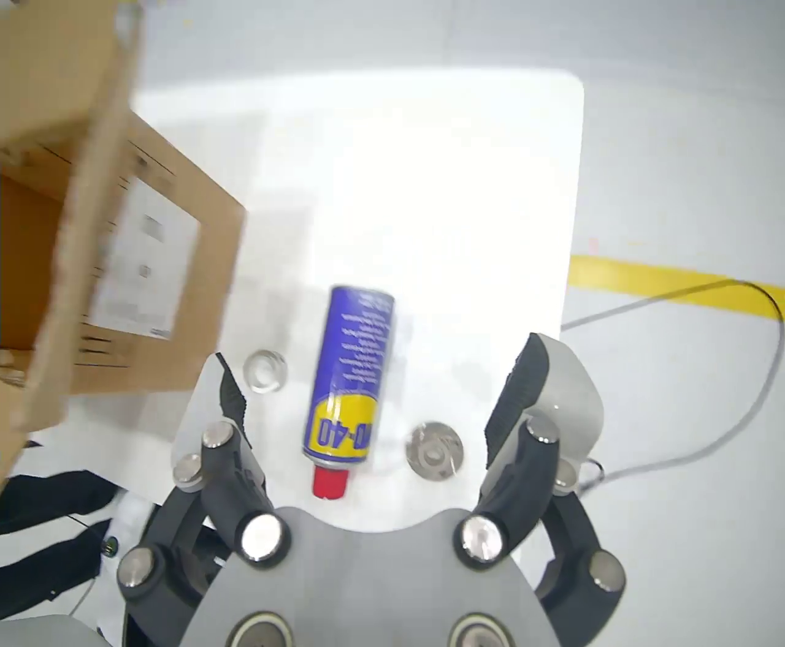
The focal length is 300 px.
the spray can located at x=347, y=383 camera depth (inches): 10.3
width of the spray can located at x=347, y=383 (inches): 2.3
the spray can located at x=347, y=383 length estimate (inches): 7.5
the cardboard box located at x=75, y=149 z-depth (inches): 11.0
